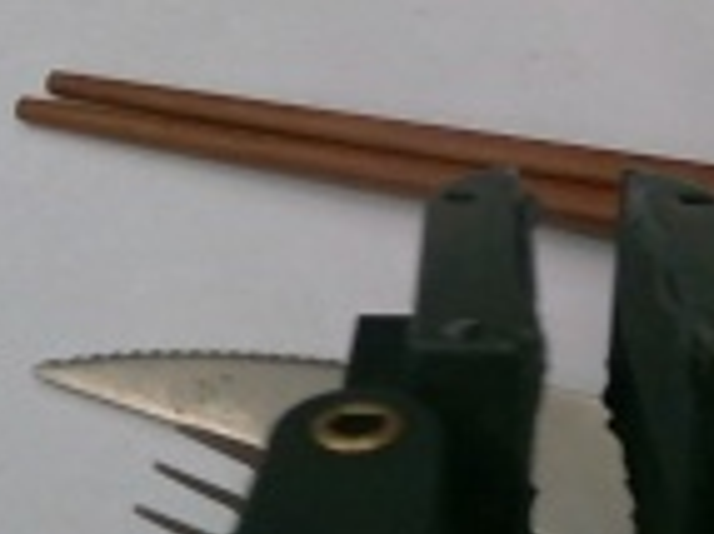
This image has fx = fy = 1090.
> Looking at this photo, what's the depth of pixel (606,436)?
Approx. 5.7 in
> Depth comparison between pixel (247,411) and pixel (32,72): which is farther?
Pixel (32,72)
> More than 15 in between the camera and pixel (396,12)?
No
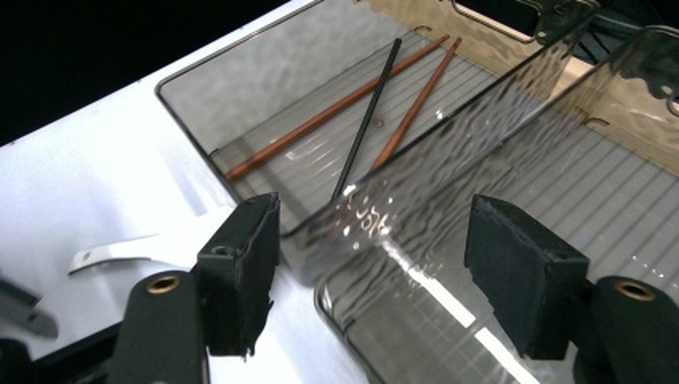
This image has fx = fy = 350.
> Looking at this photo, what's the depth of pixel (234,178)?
Approx. 10.7 in
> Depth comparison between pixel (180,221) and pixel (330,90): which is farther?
Pixel (330,90)
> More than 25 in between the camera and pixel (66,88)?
No
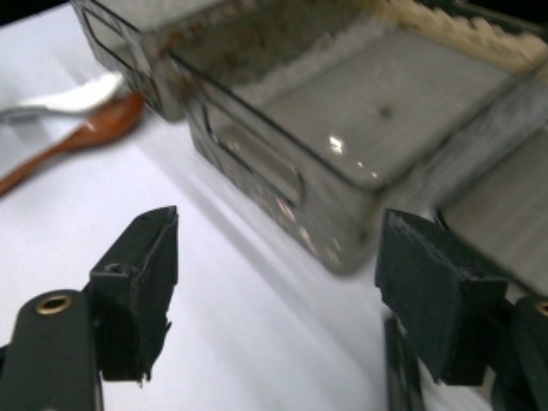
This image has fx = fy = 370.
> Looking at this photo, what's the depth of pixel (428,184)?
Approx. 7.5 in
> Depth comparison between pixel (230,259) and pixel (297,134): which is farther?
Pixel (297,134)
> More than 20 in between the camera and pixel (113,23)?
No
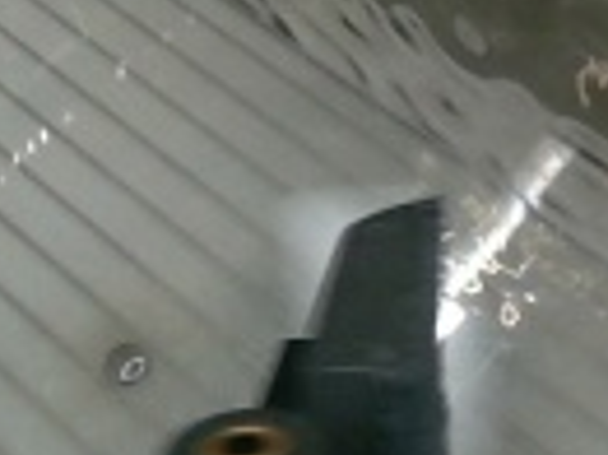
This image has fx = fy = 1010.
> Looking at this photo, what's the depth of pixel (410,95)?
Approx. 8.3 in
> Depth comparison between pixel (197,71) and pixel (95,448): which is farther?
Pixel (197,71)
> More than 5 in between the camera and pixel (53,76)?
Yes
